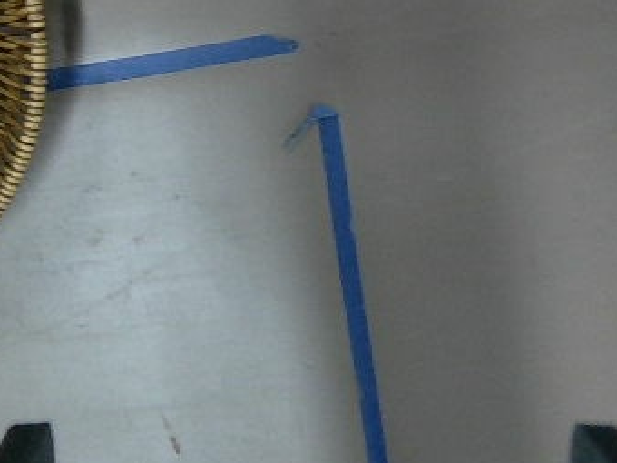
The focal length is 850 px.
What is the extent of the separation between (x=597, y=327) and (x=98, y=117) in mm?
262

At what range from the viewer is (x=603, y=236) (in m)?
0.417

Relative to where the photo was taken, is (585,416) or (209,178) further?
(585,416)

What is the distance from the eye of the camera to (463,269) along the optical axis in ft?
1.375

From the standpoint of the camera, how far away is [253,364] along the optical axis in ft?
1.411

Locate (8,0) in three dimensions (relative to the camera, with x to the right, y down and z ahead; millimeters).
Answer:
(-130, -100, 353)

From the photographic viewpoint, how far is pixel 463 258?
0.417 meters

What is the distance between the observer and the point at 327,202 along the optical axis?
0.406m

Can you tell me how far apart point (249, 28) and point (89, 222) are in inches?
4.78

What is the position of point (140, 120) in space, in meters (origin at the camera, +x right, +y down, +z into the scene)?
(-0.079, -0.052, 0.391)

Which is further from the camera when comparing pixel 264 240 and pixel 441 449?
pixel 441 449

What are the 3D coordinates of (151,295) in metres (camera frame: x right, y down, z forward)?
(-0.078, 0.031, 0.417)

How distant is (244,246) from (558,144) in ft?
0.506

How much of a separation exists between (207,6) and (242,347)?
0.552 ft

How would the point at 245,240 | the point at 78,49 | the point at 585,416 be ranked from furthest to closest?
the point at 585,416 → the point at 245,240 → the point at 78,49

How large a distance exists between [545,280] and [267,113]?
0.514 ft

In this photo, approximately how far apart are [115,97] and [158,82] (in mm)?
22

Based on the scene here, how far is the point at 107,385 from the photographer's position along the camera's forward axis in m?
0.431

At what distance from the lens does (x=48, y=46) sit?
37.9cm

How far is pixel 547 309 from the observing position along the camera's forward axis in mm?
427

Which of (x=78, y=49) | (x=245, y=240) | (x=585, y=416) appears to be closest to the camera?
(x=78, y=49)

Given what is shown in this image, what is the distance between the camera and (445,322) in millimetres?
427

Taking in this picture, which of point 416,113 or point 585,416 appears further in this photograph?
point 585,416
